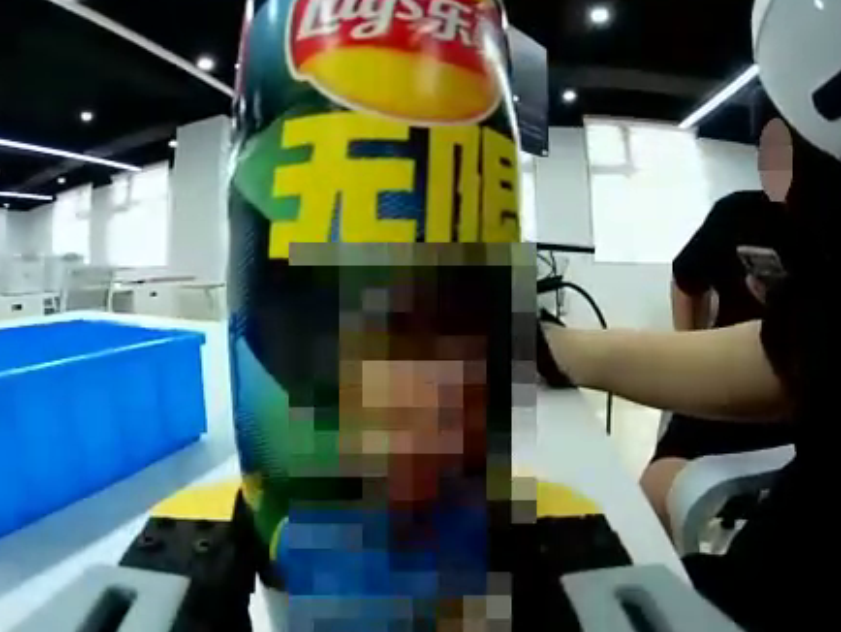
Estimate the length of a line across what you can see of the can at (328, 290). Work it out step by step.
Real span ~ 4.8 cm
Opposite edges: (229, 290), (510, 290)
Span in the image = 510 - 229 = 281 px
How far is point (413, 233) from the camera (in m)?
0.06
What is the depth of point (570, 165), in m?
4.26
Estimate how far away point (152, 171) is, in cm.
500.9
